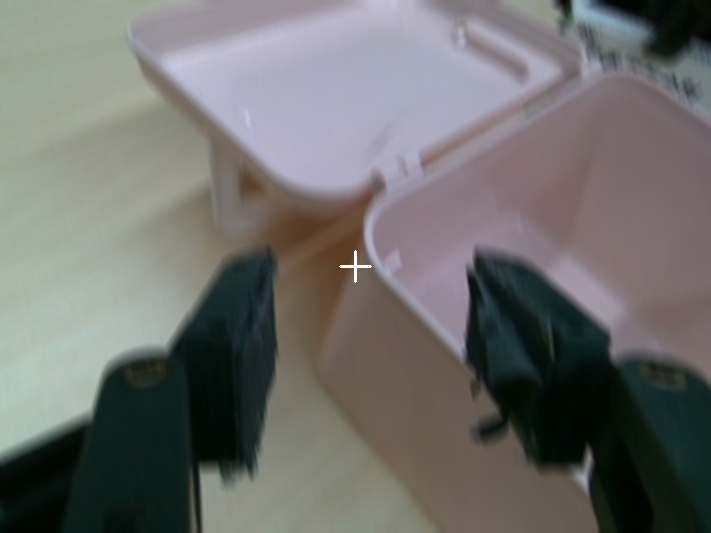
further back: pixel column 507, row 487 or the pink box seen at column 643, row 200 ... pink box seen at column 643, row 200
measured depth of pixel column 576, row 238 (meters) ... 0.343
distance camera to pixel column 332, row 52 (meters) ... 0.281
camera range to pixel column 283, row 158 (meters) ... 0.202
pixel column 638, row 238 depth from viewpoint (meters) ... 0.311
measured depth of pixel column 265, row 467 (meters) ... 0.235
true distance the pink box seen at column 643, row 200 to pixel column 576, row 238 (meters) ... 0.054
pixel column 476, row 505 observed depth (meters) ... 0.195
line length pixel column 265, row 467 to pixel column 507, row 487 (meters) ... 0.119
